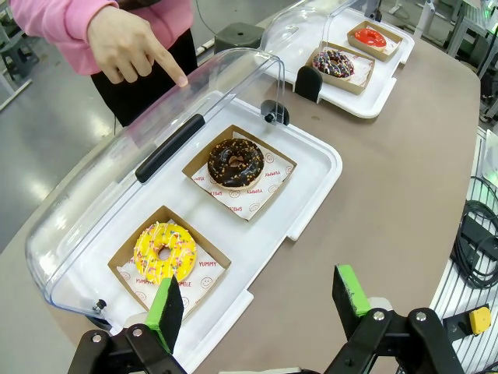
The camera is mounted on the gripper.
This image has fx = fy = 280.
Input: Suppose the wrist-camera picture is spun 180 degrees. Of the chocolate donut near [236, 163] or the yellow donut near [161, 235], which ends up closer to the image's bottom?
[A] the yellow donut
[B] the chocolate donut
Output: [B]
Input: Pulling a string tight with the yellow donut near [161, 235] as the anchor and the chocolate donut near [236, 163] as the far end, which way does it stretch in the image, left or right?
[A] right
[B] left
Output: [A]
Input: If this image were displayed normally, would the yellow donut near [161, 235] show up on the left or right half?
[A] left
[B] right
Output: [A]
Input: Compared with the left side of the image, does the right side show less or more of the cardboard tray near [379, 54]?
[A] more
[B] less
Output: [A]
